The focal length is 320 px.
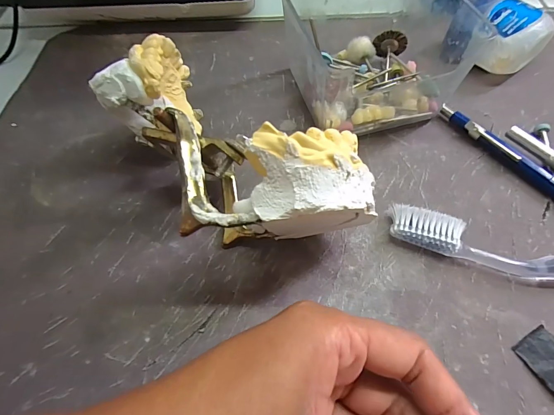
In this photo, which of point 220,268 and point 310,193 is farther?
point 220,268

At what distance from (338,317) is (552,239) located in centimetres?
14.2

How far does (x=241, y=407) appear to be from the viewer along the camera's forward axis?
8.5 centimetres

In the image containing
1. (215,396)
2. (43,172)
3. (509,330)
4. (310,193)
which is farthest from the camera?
(43,172)

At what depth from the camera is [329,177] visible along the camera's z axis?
0.126 meters

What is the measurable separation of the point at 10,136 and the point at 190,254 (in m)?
0.171

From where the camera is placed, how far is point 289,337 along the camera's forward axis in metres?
0.104

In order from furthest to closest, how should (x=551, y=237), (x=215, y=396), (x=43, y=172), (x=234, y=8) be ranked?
(x=234, y=8) > (x=43, y=172) > (x=551, y=237) > (x=215, y=396)

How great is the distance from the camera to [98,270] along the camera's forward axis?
6.98 inches

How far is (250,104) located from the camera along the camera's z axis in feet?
0.774

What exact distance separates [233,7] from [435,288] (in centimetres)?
25.4

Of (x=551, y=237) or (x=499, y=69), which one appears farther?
(x=499, y=69)

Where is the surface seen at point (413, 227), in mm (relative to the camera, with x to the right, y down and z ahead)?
(73, 10, 171)

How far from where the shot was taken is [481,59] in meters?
0.232

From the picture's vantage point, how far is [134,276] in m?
0.174

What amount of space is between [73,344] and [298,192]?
135 mm

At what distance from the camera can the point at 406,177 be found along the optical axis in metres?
0.199

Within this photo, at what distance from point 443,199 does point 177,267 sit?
0.158 meters

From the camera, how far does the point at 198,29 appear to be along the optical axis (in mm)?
282

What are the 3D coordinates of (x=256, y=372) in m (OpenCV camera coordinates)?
(-0.006, 0.048, 0.093)

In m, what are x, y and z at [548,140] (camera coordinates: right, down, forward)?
(0.172, -0.042, 0.204)

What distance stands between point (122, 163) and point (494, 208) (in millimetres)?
231

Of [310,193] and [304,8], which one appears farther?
[304,8]
